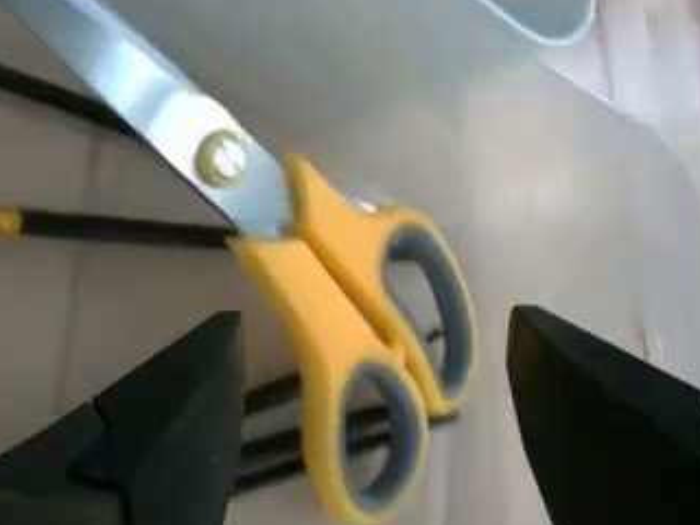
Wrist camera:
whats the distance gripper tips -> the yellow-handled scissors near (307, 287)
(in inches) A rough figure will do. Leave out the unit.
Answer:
2
